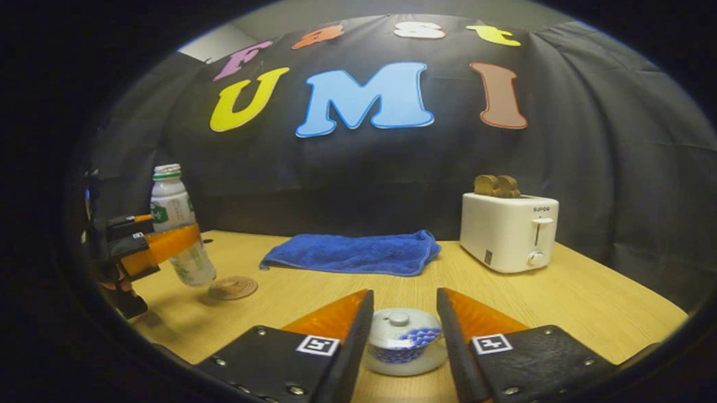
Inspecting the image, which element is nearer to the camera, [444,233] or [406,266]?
[406,266]

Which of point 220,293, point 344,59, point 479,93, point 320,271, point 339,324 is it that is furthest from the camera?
point 344,59

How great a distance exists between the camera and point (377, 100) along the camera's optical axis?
1.729 feet

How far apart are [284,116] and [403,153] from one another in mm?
391

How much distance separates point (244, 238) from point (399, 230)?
0.501 meters

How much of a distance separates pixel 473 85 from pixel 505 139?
0.199m

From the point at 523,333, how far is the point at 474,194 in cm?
41.9

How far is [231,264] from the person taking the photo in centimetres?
41.6

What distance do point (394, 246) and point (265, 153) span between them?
0.498 m

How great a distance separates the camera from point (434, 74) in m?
0.484

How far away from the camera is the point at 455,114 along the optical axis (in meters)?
0.480

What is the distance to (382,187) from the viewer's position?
0.547m

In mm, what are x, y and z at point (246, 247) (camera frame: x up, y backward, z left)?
(-141, -551, 327)

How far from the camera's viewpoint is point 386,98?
521 mm

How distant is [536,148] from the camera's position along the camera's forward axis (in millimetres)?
431

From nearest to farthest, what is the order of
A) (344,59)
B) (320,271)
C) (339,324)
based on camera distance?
1. (339,324)
2. (320,271)
3. (344,59)

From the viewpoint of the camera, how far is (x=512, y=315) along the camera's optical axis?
178 mm

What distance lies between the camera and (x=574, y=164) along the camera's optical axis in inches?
13.70

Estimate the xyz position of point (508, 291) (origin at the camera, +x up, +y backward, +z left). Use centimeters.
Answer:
(-15.0, -23.8, -21.7)

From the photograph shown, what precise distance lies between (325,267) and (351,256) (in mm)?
57

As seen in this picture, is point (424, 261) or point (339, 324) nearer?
point (339, 324)

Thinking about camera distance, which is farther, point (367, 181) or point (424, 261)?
point (367, 181)

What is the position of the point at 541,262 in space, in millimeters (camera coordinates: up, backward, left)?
(-118, -261, -310)
